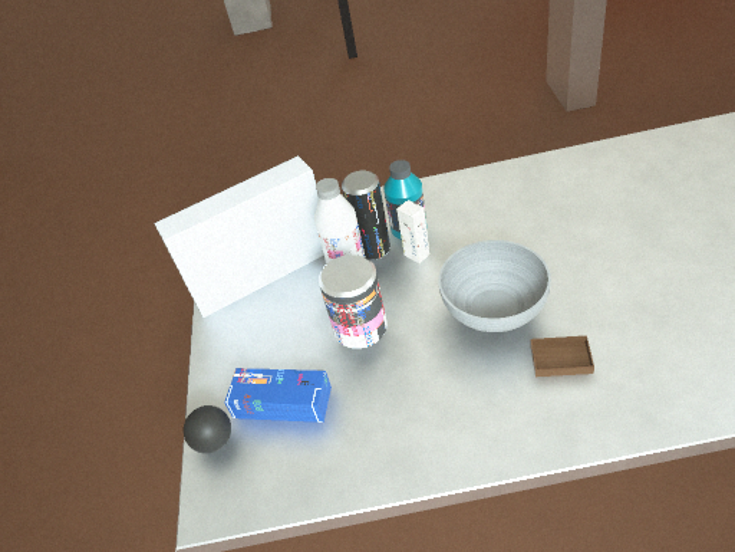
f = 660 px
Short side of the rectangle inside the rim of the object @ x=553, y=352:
45 millimetres
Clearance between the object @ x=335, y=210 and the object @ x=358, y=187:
7 millimetres
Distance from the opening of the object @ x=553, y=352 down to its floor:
13 millimetres
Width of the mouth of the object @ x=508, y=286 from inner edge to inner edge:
136 millimetres
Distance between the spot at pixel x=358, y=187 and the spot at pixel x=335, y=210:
60 millimetres
